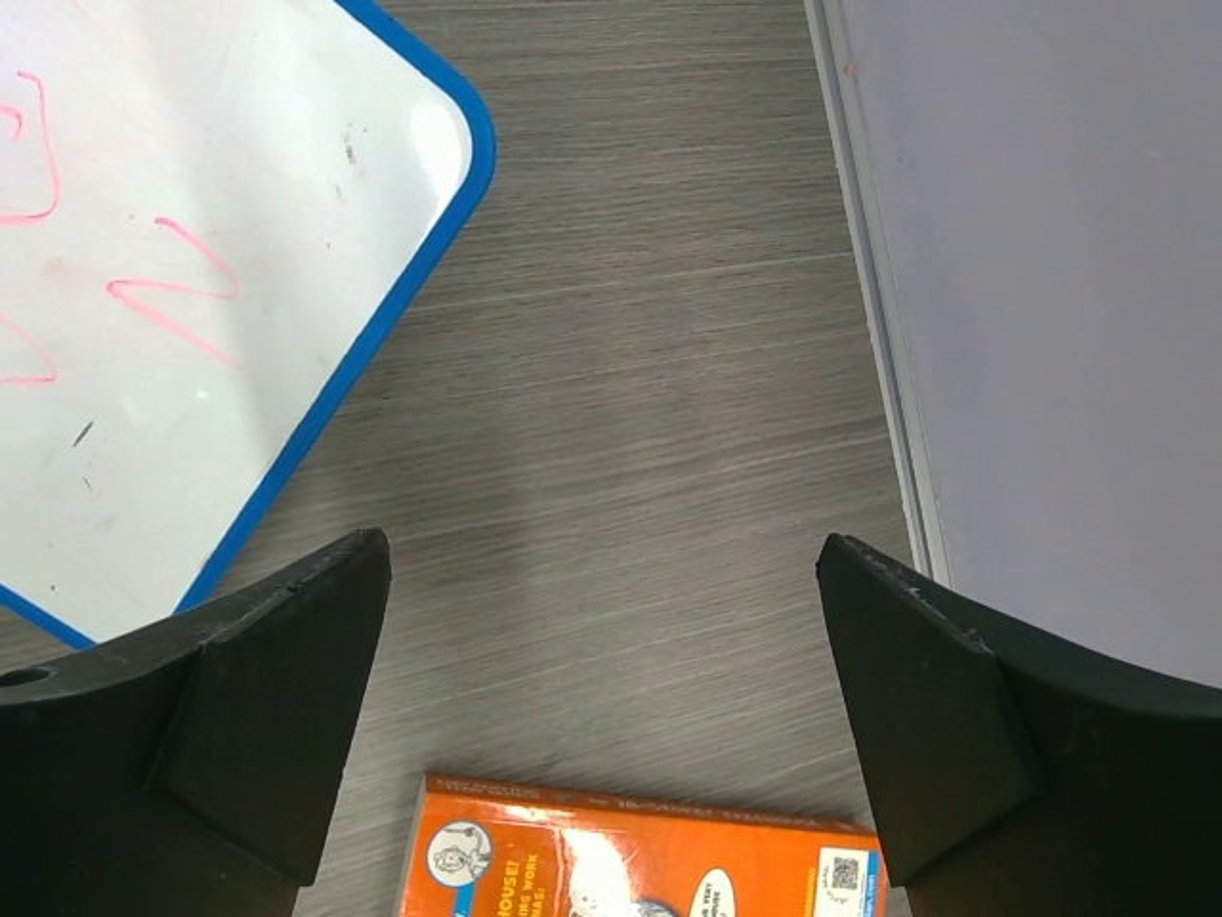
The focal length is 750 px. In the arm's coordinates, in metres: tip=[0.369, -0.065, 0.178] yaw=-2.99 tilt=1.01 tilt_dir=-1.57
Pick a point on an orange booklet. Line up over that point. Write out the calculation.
Orange booklet: at (650, 849)
Going straight down, the gripper lands at: (508, 547)
Gap right in the picture ≈ 0.055 m
Gap up in the picture ≈ -0.115 m
Picture right, in the arm's axes = (cos(yaw), sin(yaw)) = (cos(-2.99), sin(-2.99)) = (-0.989, -0.151)
Picture up, in the arm's axes = (-sin(yaw), cos(yaw)) = (0.151, -0.989)
Move = gap right * picture right + gap up * picture up = 0.055 * (-0.989, -0.151) + (-0.115) * (0.151, -0.989) = (-0.072, 0.105) m
New position = tip + move = (0.369, -0.065) + (-0.072, 0.105) = (0.297, 0.040) m
Distance to move = sqrt((-0.072)^2 + 0.105^2) = 0.127 m
Lined up before moving (within 0.02 m)? 0.127 >= 0.02, so no
